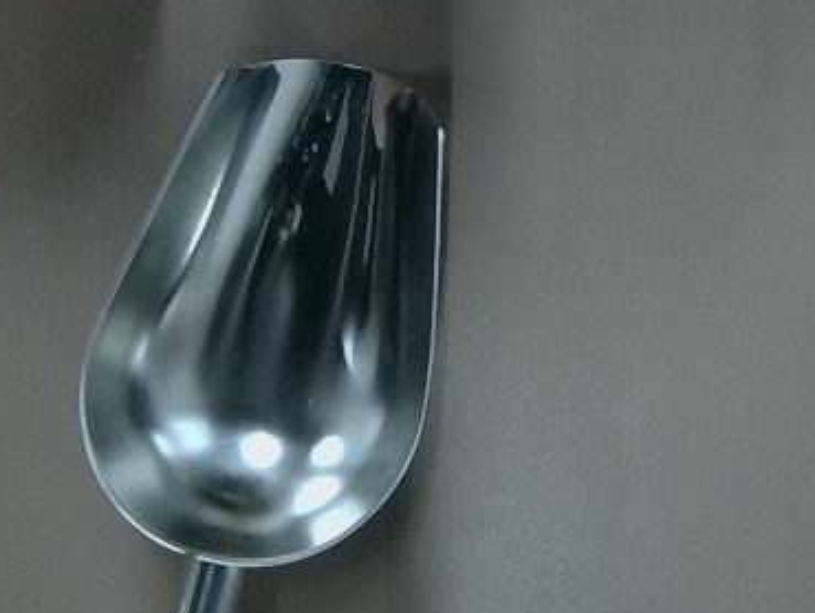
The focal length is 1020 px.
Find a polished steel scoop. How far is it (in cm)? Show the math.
Pixel: (261, 334)
Endpoints: (92, 335), (404, 474)
Size in pixels = sqrt((404 - 92)^2 + (474 - 335)^2) = 342 px
True size: about 9.9 cm
Depth = focal length * true size / size in pixels = 1020 * 9.9 / 342 = 29.5 cm
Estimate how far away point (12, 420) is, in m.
0.330
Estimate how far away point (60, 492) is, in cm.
33.2
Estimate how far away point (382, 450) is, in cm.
30.0
